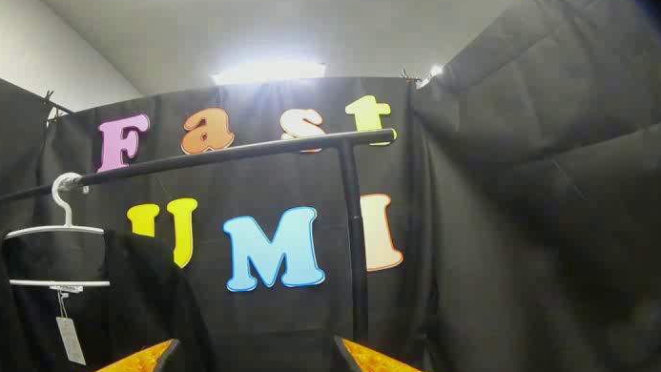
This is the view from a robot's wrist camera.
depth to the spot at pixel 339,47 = 112.2 in
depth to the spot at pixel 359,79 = 54.8 in
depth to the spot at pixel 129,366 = 3.5 in
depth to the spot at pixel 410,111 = 50.6 in
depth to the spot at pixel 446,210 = 38.2 in
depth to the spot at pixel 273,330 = 33.3 in
